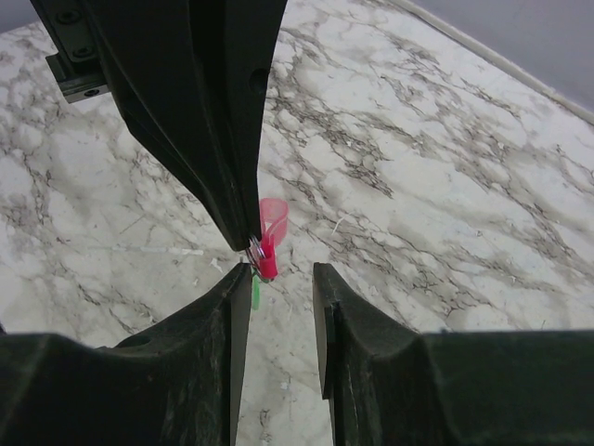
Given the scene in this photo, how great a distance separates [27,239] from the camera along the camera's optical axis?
35.8cm

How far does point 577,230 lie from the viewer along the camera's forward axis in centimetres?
41.8

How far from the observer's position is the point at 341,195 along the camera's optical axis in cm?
41.5

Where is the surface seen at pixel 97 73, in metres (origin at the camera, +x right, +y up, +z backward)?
(-0.081, 0.061, -0.145)

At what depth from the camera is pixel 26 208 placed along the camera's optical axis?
0.375 metres

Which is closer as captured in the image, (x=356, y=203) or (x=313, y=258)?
(x=313, y=258)

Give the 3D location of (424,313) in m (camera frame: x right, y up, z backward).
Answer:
(0.122, -0.086, -0.352)

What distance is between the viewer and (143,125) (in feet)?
0.478

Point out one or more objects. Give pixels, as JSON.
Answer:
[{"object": "green key", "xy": [255, 291]}, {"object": "ring", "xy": [255, 248]}, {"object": "pink-red key", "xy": [270, 232]}]

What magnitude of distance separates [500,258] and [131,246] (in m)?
0.386

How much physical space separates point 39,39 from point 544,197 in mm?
707

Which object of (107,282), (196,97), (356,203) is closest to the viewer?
(196,97)

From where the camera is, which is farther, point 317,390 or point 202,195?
point 317,390

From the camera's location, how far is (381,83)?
1.712 ft

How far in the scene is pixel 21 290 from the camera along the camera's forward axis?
332mm

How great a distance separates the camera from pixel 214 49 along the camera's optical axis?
106mm

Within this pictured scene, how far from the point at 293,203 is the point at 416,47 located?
1.190ft

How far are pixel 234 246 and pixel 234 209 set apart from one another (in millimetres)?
24
